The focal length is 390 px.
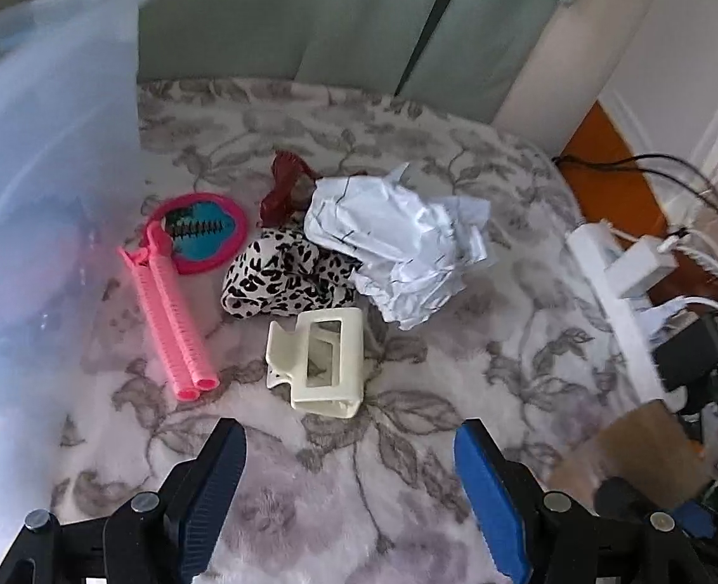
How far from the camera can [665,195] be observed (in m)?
0.265

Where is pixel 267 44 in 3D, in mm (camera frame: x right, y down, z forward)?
(-87, -247, 323)

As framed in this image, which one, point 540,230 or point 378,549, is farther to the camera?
point 540,230

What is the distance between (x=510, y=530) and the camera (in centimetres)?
6.8

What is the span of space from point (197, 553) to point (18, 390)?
0.179m

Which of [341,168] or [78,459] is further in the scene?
[341,168]

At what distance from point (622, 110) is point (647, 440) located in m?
0.339

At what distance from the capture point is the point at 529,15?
0.972ft

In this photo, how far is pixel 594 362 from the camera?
257 mm

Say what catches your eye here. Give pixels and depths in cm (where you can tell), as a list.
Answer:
- dark red clip (287, 185): 21.3 cm
- leopard-print scrunchie (280, 277): 19.2 cm
- pink round mirror (201, 232)
- tape roll (642, 448): 14.9 cm
- pink hair roller (175, 318): 18.2 cm

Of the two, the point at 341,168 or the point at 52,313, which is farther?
the point at 341,168

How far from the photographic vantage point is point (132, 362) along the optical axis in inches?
7.21

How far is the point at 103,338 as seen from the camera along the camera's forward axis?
186mm

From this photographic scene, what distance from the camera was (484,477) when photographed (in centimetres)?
8.7

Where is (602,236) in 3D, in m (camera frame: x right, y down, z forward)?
(0.228, -0.056, 0.313)

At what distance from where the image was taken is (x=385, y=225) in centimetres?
17.1

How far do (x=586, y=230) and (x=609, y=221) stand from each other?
5.5cm
